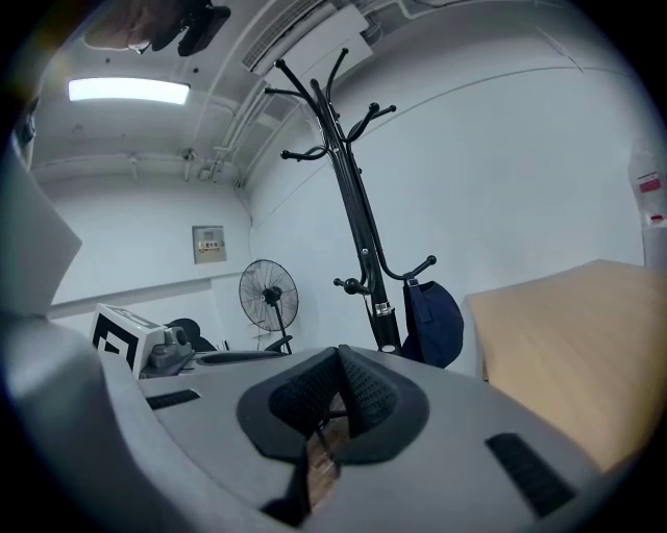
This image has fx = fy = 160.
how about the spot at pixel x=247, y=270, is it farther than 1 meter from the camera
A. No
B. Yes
B
